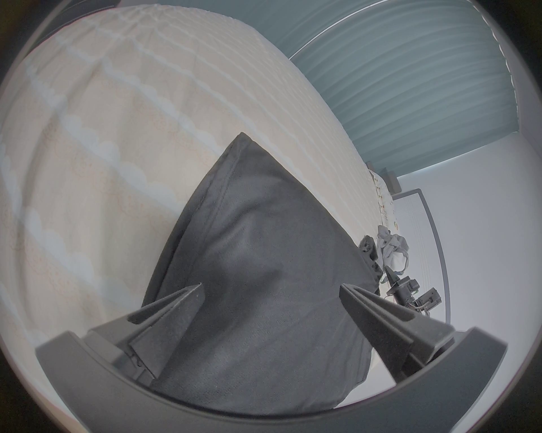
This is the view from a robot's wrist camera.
Input: At what distance from the camera does the spot at pixel 392,206 appear? Answer in centimetres.
Output: 104.1cm.
Input: Quick one: depth of the spot at pixel 354,250? Answer in centimetres.
Output: 31.5cm.
Input: The spot at pixel 207,318: less than 20cm from camera? True or false?
Output: True.
Input: What is the depth value of the spot at pixel 261,211? Answer in centimetres.
Output: 15.9cm.
